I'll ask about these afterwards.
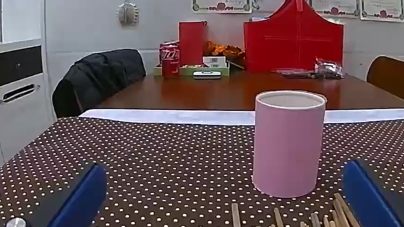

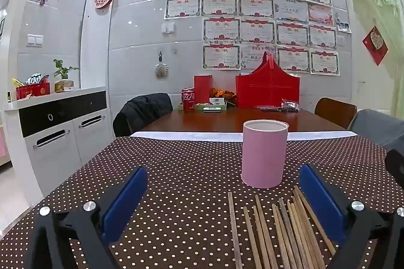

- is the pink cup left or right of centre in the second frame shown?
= right
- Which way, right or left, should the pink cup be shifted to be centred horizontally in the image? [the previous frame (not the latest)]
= left
